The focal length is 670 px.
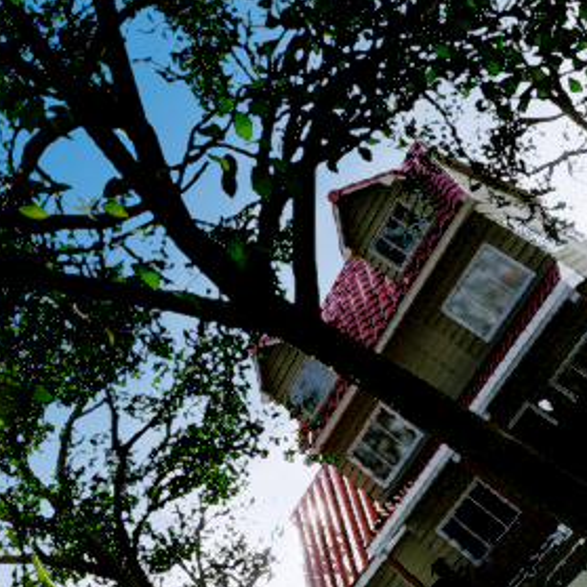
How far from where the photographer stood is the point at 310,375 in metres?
19.1

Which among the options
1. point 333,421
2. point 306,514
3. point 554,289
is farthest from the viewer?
point 306,514

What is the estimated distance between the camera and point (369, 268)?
19768 mm

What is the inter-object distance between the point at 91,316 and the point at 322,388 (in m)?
15.2

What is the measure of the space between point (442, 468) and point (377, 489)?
301 cm

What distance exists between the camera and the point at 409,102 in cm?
679

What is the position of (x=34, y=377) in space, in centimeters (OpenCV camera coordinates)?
(-802, 260, 2052)

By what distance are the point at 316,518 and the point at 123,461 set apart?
8.03 metres

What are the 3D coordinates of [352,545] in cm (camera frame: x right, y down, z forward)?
(173, 753, 2016)

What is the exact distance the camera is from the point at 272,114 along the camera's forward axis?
859 cm

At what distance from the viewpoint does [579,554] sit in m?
13.7

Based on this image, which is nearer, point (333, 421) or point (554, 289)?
point (554, 289)

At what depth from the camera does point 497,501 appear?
16.9 metres

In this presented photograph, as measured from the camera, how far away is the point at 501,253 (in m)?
16.1

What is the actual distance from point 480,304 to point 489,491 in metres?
4.70

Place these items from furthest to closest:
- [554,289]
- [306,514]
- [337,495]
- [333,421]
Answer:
1. [306,514]
2. [337,495]
3. [333,421]
4. [554,289]

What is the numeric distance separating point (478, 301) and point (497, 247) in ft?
4.61

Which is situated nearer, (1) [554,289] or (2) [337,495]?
(1) [554,289]

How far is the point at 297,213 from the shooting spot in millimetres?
9737

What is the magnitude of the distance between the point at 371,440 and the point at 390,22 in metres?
13.9

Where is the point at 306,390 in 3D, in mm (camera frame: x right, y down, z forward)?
(334, 2751, 19194)

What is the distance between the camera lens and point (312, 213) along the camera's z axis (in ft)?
32.1
